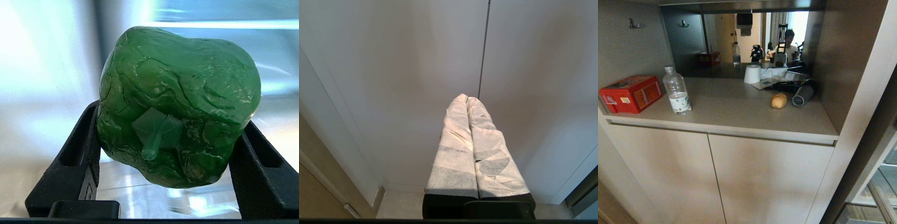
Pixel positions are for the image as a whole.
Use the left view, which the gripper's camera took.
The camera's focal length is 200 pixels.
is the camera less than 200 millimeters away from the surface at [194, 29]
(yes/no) no
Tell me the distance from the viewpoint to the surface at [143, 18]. 30.0 centimeters
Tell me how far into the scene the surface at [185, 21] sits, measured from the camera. 32.4 centimeters
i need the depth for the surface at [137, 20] 29.9 centimeters
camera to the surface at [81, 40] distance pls 31.3 centimeters
